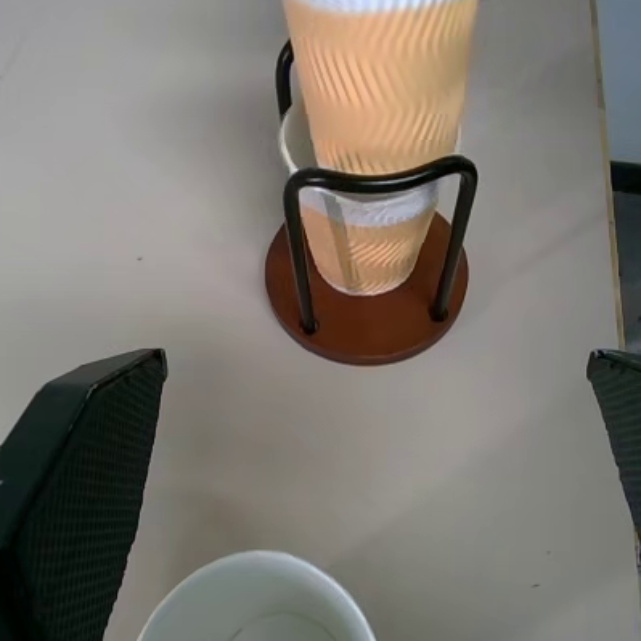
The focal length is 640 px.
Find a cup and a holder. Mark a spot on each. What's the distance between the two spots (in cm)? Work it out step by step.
Cup: pixel (257, 628), depth ≈ 25.1 cm
Holder: pixel (383, 328), depth ≈ 31.2 cm
Difference across the image ≈ 13.2 cm
Depth difference = 31.2 - 25.1 = 6.1 cm
Total distance = √(difference across the image² + depth difference²) = √(13.2² + 6.1²) = 14.5 cm
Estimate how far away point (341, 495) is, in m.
0.283
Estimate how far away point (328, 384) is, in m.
0.308
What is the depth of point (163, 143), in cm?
38.6
